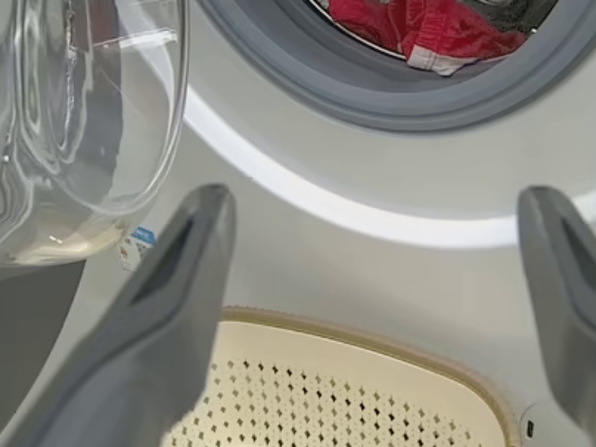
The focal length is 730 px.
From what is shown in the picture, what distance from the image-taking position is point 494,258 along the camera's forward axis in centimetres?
44.3

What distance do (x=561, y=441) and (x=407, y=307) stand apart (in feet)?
0.451

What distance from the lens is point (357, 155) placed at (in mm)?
486

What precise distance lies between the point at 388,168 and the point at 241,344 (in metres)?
0.185

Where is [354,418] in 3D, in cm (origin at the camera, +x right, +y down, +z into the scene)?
(4.4, 14.4, 56.0)

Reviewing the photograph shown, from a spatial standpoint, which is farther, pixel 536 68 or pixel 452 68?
pixel 452 68

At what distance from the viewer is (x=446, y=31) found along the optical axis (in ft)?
1.544

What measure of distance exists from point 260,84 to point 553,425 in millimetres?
306

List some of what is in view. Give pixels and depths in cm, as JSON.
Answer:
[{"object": "clothes", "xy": [422, 22], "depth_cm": 47.4}]

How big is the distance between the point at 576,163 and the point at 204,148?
267 millimetres

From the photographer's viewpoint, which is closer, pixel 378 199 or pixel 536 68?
pixel 536 68

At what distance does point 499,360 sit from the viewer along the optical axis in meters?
0.492

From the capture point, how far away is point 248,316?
0.555m

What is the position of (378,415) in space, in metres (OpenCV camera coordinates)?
(0.060, 0.139, 0.546)

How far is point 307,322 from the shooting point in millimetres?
538

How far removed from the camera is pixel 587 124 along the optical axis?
1.239ft

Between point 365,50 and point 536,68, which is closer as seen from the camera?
point 536,68

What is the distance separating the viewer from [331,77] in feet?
1.539
